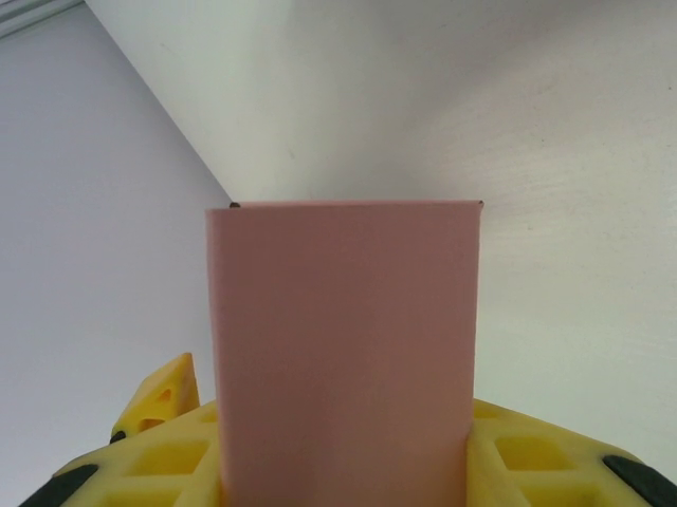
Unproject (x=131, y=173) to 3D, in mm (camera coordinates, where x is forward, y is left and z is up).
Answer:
(641, 326, 124)

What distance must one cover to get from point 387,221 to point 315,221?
0.011 metres

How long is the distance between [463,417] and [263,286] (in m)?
0.040

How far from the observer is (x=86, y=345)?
628mm

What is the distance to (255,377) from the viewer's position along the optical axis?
0.063 meters

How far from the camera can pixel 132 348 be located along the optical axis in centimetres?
65.5

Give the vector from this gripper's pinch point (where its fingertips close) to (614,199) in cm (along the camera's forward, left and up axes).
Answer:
(5.1, -9.6, 5.5)

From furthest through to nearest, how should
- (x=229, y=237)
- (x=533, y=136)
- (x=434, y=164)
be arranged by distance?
(x=434, y=164) > (x=533, y=136) > (x=229, y=237)

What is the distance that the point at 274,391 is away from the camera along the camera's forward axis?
2.50 inches

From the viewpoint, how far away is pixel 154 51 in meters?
0.511

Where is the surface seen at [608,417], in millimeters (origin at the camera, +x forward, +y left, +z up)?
(232, -152, -94)

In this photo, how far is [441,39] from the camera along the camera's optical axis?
160 mm

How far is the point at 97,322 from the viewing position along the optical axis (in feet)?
2.072

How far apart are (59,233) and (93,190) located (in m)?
0.080

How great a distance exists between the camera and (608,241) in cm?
15.8

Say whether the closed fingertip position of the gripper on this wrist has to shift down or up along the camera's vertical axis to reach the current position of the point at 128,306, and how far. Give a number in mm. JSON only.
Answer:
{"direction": "down", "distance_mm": 49}

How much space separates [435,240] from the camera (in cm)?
6.4

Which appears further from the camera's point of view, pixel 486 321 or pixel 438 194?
pixel 486 321

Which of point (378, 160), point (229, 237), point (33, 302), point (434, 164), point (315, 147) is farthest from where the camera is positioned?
point (33, 302)

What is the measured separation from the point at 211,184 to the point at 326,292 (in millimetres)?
678

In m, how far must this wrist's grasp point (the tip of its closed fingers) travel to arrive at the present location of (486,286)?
0.178

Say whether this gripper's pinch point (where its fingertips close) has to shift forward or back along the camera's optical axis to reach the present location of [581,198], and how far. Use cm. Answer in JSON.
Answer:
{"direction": "forward", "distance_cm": 6.2}

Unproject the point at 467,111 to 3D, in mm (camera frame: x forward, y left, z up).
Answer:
(173, -53, 60)

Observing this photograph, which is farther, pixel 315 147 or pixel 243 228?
pixel 315 147

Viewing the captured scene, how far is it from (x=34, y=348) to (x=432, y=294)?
2.368 feet

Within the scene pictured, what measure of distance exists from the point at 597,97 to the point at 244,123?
1.131 ft

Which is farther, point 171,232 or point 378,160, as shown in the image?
point 171,232
